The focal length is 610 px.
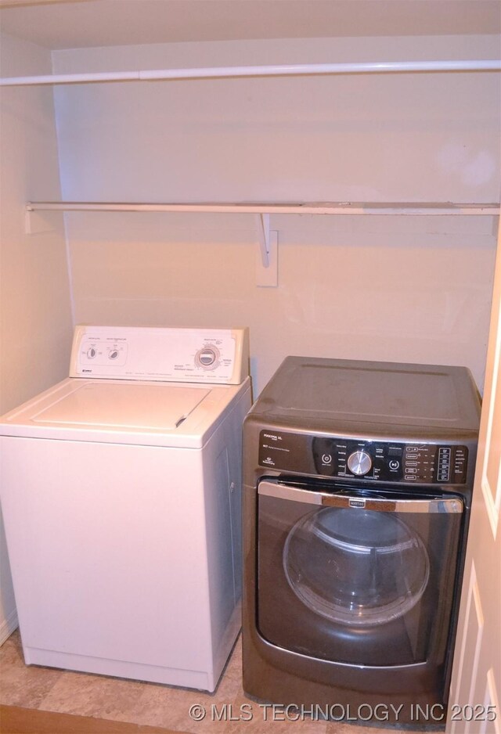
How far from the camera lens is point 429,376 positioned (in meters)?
2.02

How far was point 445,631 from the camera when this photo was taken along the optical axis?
5.49 feet

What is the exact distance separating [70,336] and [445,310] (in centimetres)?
148

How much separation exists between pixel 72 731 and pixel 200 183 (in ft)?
6.08

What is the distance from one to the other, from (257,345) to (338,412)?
75 cm

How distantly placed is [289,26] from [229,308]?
0.98 meters

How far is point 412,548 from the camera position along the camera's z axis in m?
1.66

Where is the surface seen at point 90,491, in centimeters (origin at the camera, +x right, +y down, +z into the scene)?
(-47, 36, 180)

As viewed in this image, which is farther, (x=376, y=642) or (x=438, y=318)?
(x=438, y=318)

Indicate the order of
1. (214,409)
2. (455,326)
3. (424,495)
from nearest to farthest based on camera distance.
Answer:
1. (424,495)
2. (214,409)
3. (455,326)

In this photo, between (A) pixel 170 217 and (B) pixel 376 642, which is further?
(A) pixel 170 217

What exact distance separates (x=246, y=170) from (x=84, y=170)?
2.12 ft

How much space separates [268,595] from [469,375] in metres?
0.95

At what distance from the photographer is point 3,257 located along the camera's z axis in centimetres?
203

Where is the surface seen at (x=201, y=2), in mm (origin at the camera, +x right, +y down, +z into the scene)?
(-132, -985, 1656)

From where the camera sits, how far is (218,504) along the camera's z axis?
1866mm

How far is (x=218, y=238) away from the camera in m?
2.32

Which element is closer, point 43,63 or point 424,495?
point 424,495

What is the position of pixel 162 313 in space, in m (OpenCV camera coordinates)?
(-0.35, -0.21, 2.46)

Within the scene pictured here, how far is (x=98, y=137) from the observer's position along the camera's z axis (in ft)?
7.61

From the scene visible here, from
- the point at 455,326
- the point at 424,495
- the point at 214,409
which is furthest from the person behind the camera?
the point at 455,326

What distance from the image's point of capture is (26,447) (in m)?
1.79

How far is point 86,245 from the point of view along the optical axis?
8.02 ft
